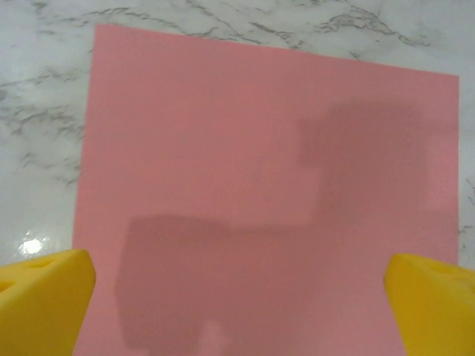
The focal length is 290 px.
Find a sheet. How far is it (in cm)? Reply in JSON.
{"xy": [266, 193], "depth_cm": 14.2}
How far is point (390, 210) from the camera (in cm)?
15.2
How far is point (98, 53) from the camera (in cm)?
13.5
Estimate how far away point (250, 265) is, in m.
0.139
